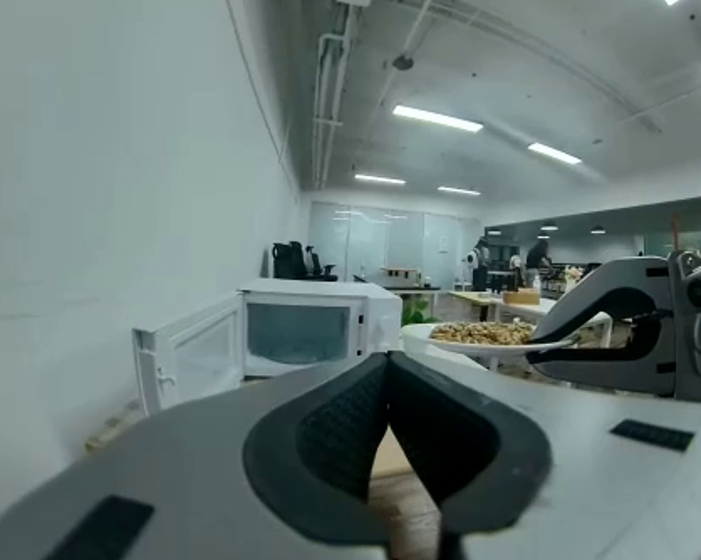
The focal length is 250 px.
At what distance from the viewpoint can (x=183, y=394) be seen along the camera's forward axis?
14.25 inches

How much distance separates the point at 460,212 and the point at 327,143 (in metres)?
3.100

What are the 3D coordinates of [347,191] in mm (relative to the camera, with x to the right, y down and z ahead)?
(-73, -1766, 4884)

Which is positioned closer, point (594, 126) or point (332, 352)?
point (332, 352)

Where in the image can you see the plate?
[421, 334]

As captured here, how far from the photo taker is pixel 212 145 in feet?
3.097

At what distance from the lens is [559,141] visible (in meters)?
3.104

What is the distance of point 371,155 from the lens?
15.793 ft

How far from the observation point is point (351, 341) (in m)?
0.677

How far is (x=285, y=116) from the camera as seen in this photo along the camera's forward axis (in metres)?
2.340

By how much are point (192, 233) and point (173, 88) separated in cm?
53.6

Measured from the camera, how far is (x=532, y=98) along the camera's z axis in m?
2.302

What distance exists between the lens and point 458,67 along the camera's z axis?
213.9 cm

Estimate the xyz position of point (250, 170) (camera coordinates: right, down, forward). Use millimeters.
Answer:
(-695, -722, 1571)

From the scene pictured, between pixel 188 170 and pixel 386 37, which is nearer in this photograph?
pixel 188 170

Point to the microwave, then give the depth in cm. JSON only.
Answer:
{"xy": [297, 329], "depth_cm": 77.6}

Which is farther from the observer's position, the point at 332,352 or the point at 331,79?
the point at 331,79

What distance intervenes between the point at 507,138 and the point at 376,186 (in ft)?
8.773

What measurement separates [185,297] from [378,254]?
13.723 feet
